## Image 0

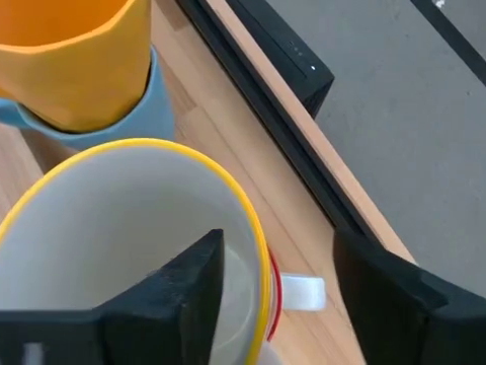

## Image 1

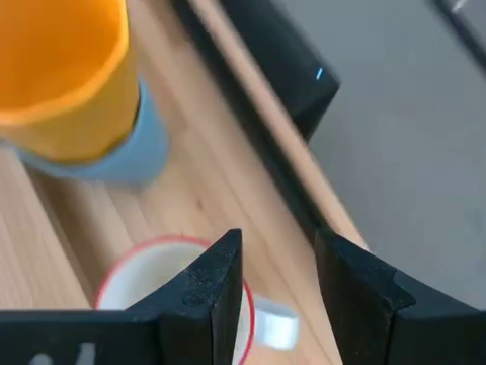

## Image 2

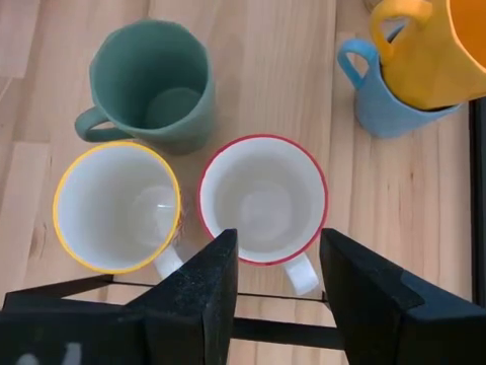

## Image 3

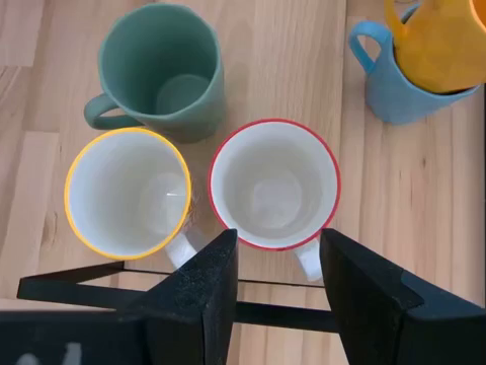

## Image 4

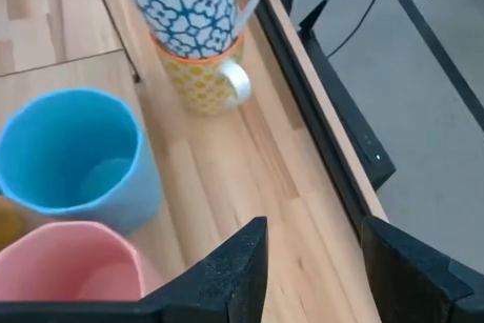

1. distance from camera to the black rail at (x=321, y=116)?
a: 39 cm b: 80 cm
a
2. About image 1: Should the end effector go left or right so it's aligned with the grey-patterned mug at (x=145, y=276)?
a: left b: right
a
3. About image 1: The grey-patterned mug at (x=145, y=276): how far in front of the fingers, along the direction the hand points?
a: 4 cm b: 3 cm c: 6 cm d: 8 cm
c
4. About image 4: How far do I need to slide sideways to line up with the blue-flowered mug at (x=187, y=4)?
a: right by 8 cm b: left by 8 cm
b
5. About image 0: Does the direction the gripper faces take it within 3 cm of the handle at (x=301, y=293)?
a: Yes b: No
b
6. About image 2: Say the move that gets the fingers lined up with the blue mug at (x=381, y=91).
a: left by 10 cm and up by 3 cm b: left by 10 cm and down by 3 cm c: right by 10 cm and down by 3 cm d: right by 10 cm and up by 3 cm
d
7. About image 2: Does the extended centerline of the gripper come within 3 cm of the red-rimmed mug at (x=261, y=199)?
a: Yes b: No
b
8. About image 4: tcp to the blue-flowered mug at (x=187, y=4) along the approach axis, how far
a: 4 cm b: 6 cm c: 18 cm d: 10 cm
c
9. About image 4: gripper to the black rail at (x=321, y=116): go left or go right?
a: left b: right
b
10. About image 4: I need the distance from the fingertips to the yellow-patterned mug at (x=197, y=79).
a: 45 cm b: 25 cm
b
